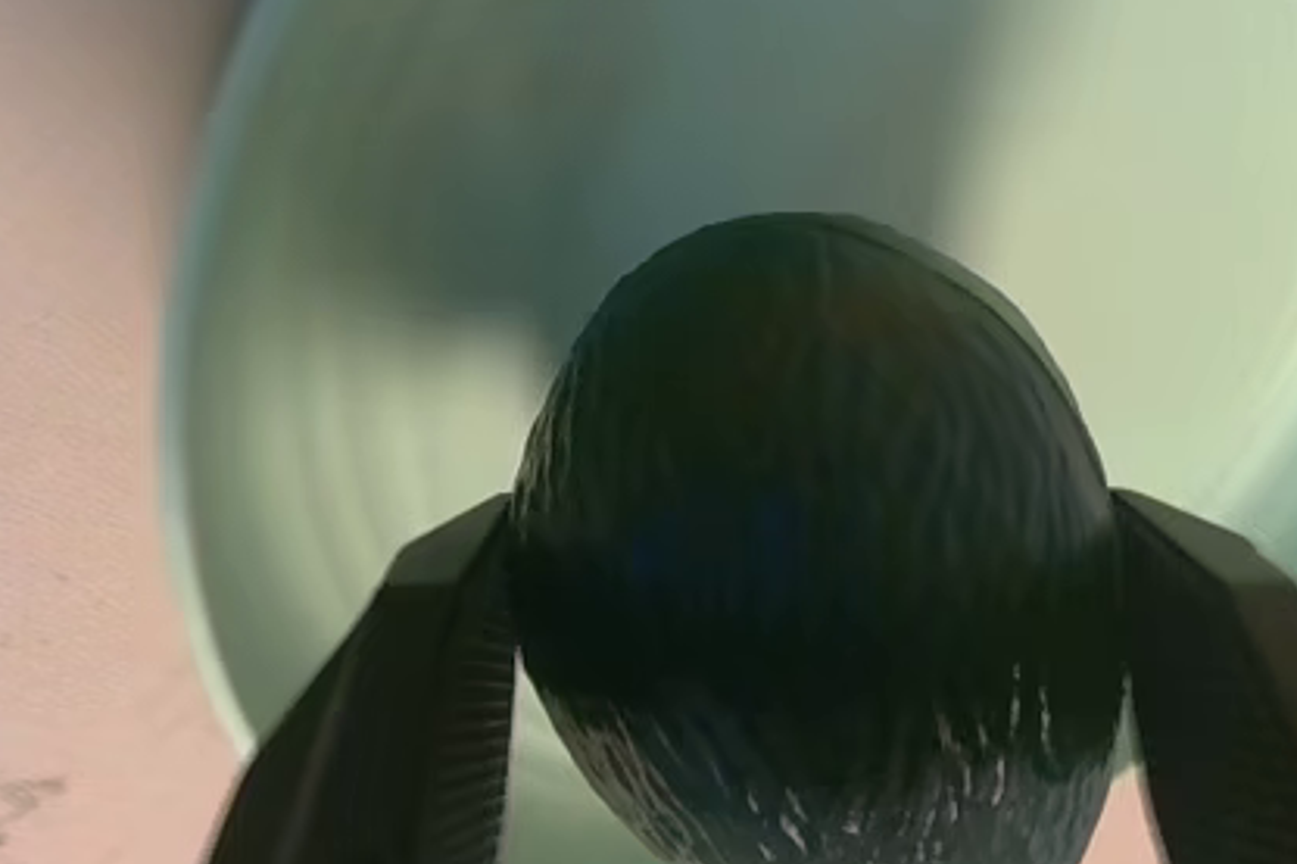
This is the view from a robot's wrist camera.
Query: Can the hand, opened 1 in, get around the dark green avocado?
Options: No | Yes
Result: No
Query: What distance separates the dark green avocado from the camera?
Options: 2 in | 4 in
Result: 4 in
